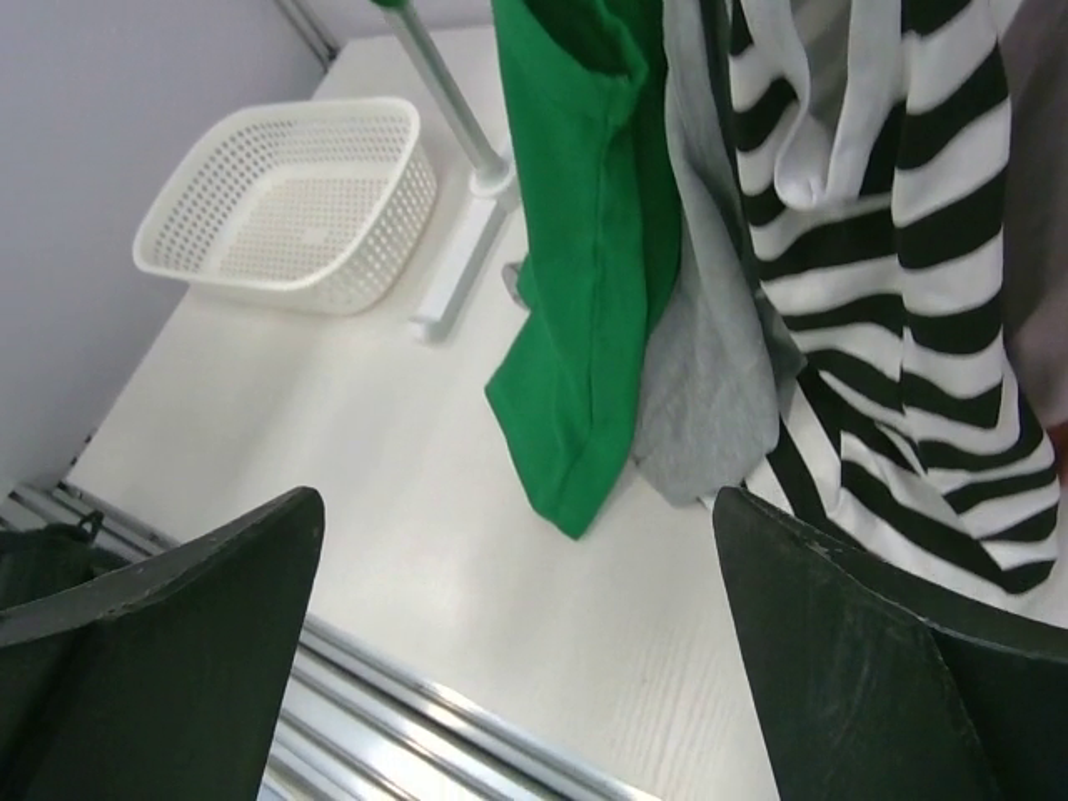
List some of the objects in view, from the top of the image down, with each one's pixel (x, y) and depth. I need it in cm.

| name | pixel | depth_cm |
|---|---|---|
| green garment | [584, 80] | 28.6 |
| black white striped garment | [871, 136] | 20.3 |
| white clothes rack | [493, 186] | 63.6 |
| white plastic basket | [306, 206] | 78.3 |
| gray garment | [511, 271] | 60.3 |
| gray garment | [720, 357] | 42.4 |

